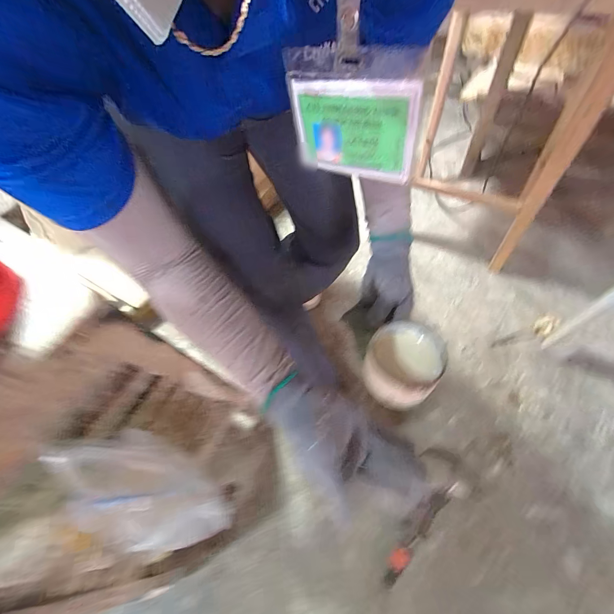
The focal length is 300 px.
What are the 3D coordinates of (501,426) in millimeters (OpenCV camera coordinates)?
(459, 283, 700)

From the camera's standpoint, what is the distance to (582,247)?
1.005 metres

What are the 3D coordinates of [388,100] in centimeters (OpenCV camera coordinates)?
(5.2, -13.3, 19.1)

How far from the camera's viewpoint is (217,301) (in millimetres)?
312

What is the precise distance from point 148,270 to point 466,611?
30.23 inches

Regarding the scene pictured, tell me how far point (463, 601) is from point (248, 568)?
0.400 m

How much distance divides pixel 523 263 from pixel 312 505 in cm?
102.0

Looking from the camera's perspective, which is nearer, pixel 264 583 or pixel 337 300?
pixel 264 583

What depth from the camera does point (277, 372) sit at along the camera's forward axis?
306mm

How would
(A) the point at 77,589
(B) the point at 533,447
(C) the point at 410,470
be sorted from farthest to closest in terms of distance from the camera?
(B) the point at 533,447 > (A) the point at 77,589 > (C) the point at 410,470

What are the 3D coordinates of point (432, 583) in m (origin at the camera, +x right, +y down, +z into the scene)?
(0.235, 0.519, 0.556)

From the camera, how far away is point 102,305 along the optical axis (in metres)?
0.292

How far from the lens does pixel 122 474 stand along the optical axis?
318 millimetres

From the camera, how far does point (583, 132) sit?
1.960 ft

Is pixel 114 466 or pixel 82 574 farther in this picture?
pixel 82 574

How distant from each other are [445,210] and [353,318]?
92.3 centimetres

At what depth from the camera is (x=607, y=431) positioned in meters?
0.670

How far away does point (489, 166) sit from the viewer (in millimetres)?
1139

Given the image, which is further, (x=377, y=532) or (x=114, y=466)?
(x=377, y=532)

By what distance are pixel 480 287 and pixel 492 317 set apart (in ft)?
0.370

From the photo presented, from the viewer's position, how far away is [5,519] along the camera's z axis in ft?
0.926

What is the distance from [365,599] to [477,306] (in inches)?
29.96

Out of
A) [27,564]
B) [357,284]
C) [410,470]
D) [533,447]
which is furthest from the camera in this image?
[357,284]
